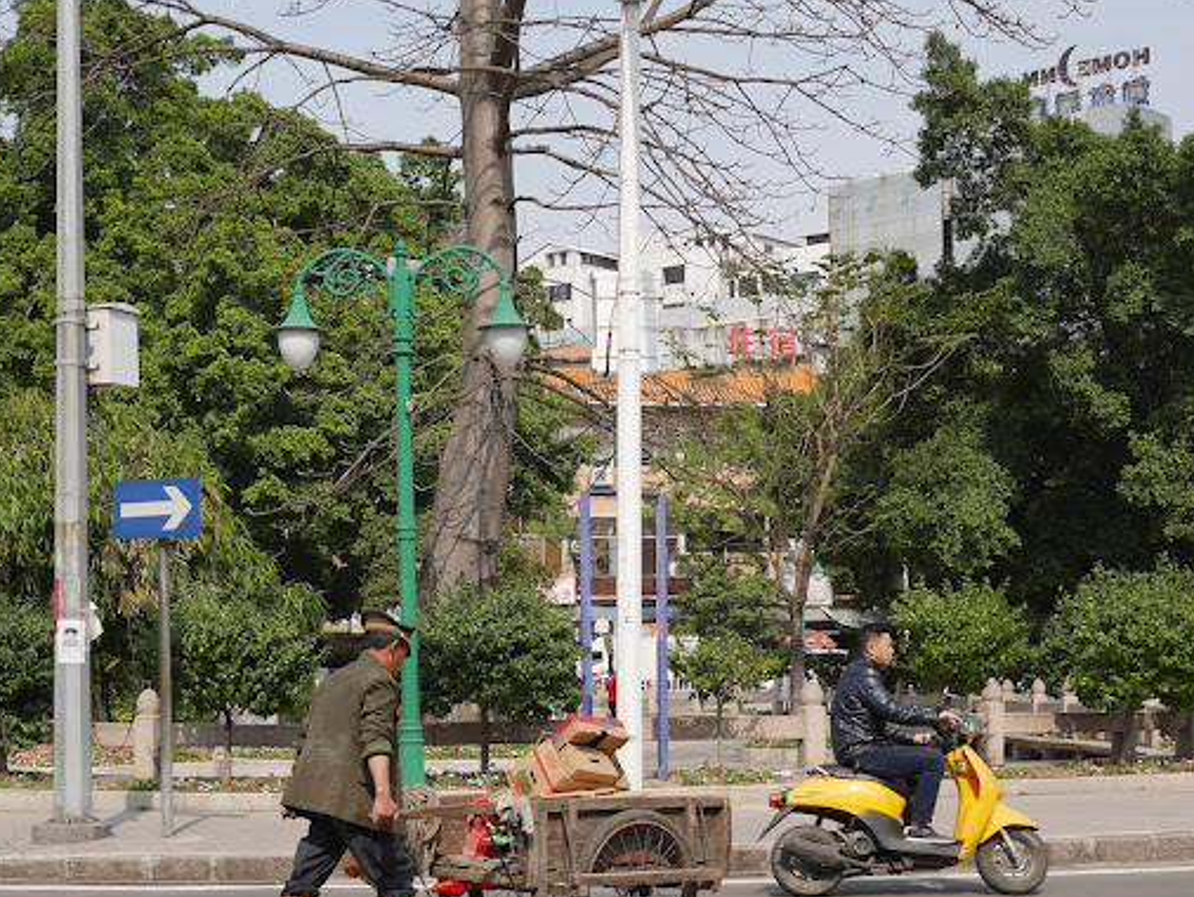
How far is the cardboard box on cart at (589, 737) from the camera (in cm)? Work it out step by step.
Edges: (555, 728), (627, 742)
True size ≈ 37.3 cm
Apparent size = sqrt((627 - 555)^2 + (742 - 728)^2) = 73 px
Focal length ≈ 1900 px
Distance = focal length * true size / apparent size = 1900 * 37.3 / 73 = 970.8 cm
